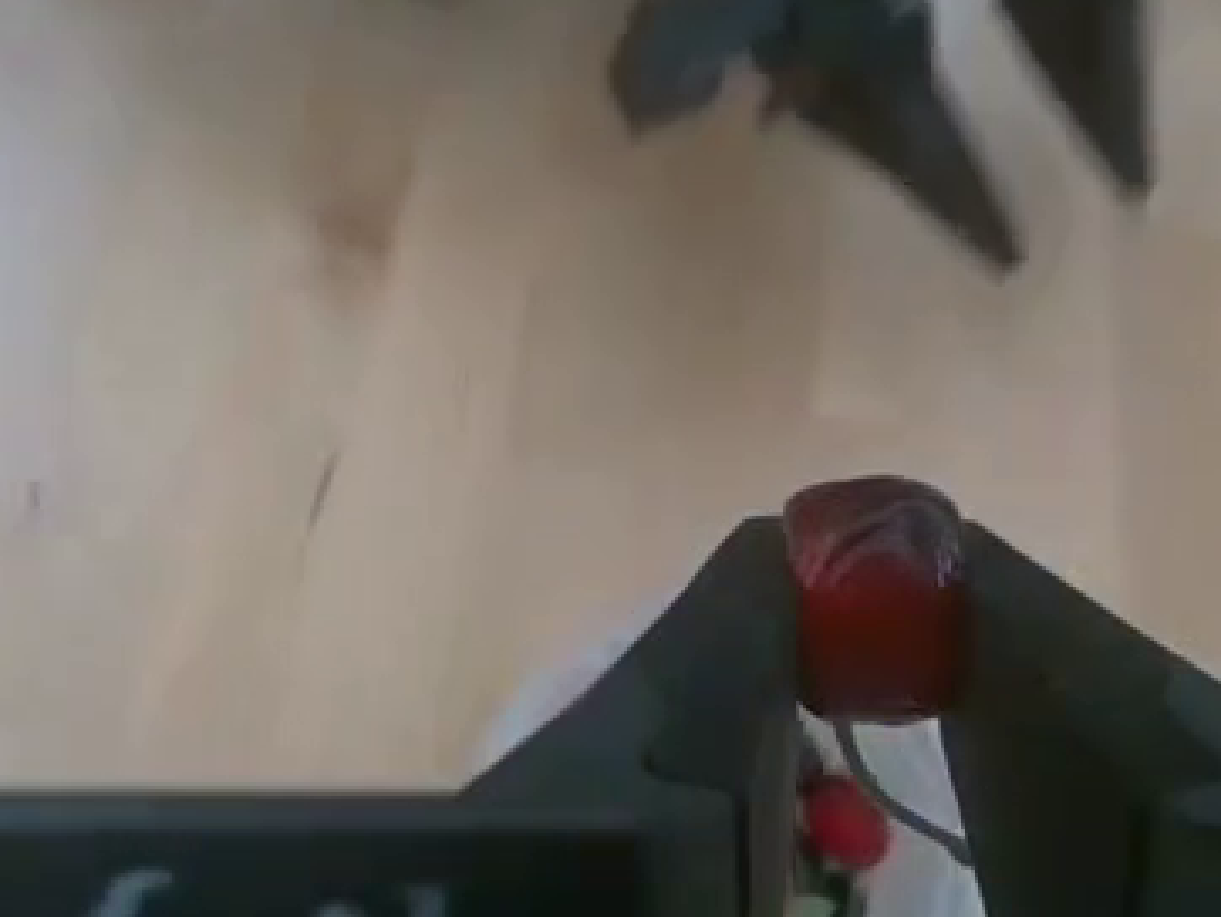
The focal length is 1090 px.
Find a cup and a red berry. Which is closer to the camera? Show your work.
Cup: pixel (915, 905), depth: about 27.9 cm
Red berry: pixel (871, 574), depth: about 9.4 cm
Compare the depths: 9.4 < 27.9
Closer: red berry
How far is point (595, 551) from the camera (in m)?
0.32
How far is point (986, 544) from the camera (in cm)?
9.9
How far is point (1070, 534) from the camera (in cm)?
32.0
